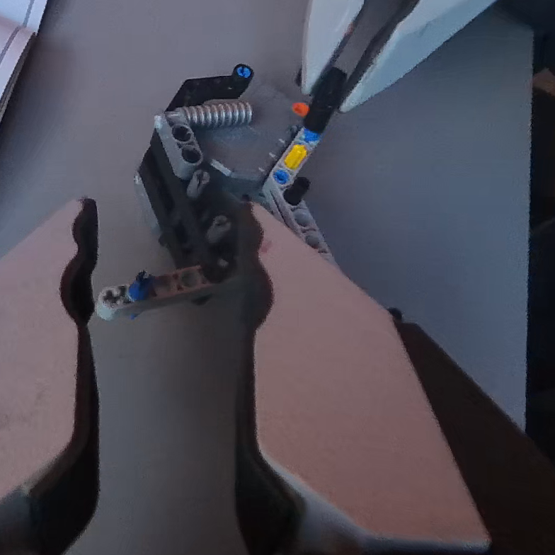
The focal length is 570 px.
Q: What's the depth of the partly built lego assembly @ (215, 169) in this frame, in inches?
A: approx. 7.0 in
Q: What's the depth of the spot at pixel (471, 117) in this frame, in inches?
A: approx. 11.8 in
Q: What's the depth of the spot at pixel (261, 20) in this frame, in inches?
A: approx. 9.9 in
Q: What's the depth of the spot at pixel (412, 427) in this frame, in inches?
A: approx. 3.2 in
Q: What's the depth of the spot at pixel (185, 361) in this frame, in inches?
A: approx. 7.4 in
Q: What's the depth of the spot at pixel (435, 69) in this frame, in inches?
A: approx. 11.8 in
